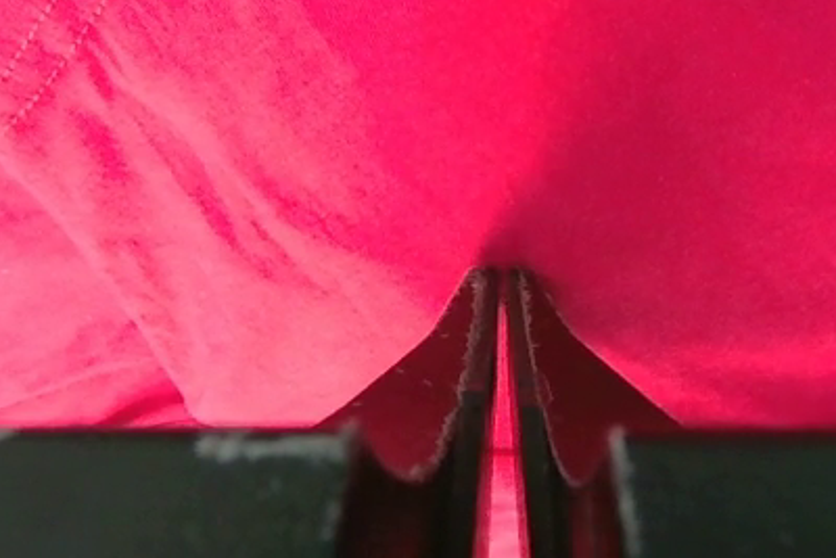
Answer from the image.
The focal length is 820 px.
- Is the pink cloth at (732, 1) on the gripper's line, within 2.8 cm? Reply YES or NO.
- NO.
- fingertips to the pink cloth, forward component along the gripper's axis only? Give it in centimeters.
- ~0.7 cm.
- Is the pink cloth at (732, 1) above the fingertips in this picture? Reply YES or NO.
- YES.
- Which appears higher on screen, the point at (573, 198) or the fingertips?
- The point at (573, 198).
